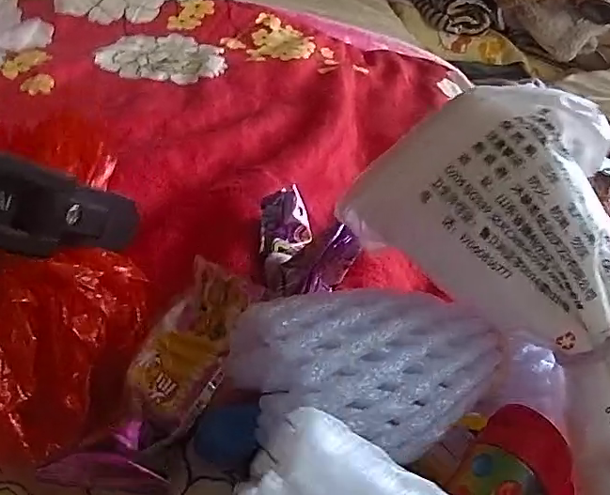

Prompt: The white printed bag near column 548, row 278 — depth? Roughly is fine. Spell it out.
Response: Fourteen centimetres

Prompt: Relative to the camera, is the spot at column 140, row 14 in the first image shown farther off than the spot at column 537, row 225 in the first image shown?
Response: Yes

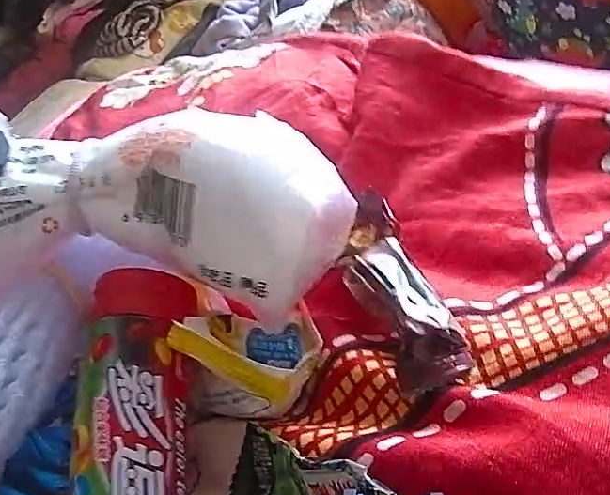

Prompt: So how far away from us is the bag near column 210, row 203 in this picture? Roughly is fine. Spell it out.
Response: Fifteen centimetres

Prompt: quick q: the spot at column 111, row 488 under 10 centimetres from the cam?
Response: No

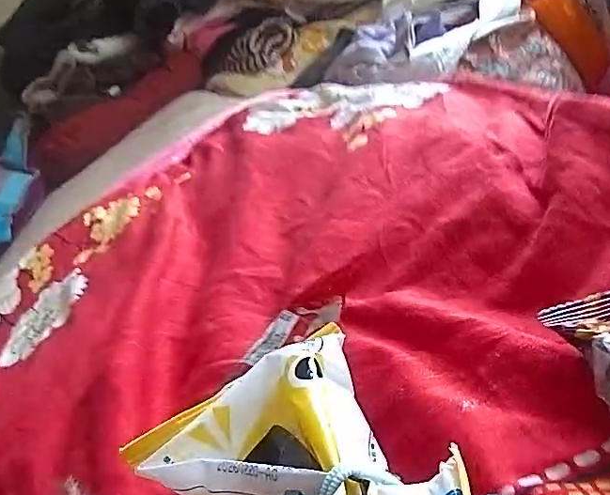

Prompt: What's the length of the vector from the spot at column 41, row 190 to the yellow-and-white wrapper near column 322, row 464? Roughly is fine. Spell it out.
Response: One hundred forty-two centimetres

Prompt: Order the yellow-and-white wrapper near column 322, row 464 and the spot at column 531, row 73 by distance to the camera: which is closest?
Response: The yellow-and-white wrapper near column 322, row 464

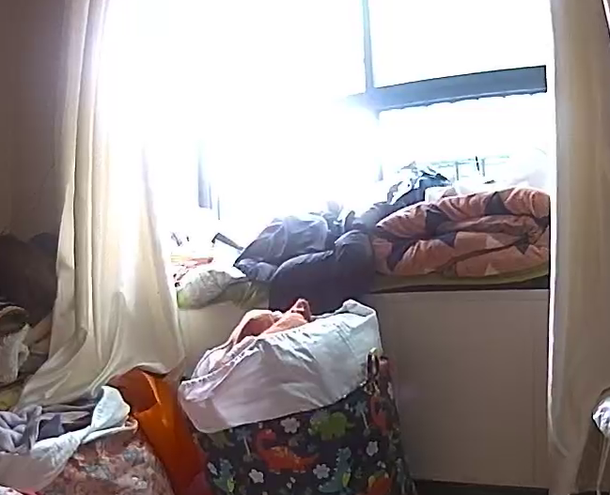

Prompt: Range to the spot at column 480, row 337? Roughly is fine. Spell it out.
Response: One hundred forty-five centimetres

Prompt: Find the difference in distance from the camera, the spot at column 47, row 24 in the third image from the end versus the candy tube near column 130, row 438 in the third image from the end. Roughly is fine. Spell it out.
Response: One hundred thirty-four centimetres

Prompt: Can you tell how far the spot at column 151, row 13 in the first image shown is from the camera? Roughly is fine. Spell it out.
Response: Fifty centimetres

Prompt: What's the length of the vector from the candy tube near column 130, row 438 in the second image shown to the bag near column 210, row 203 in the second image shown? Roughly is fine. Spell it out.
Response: Six centimetres

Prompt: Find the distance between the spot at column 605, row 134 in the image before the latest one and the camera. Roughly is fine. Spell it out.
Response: Twenty-three centimetres

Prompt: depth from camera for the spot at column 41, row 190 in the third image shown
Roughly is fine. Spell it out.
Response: One hundred thirty-six centimetres

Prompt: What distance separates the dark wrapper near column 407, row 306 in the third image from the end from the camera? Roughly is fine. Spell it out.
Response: Sixteen centimetres

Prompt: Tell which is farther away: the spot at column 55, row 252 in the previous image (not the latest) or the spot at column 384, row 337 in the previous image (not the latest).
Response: The spot at column 55, row 252 in the previous image (not the latest)

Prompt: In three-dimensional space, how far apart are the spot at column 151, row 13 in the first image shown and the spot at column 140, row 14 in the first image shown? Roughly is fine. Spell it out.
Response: One centimetre

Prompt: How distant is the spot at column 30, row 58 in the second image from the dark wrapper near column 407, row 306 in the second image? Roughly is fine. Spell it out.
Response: One hundred sixty-nine centimetres

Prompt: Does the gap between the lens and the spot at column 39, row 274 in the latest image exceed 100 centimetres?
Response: Yes

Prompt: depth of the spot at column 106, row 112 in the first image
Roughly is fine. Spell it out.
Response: Thirty-two centimetres

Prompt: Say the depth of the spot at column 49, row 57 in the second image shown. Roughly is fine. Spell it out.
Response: One hundred fifty-one centimetres

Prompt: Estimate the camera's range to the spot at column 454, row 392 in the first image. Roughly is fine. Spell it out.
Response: Fourteen centimetres

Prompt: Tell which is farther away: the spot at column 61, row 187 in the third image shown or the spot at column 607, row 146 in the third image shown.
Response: The spot at column 61, row 187 in the third image shown

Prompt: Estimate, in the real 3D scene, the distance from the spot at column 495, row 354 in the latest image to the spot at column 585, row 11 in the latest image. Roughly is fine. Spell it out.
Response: Ninety-one centimetres

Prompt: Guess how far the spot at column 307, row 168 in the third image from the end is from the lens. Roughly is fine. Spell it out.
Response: Fifteen centimetres

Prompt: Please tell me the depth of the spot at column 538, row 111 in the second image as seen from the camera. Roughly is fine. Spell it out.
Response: Twenty-two centimetres

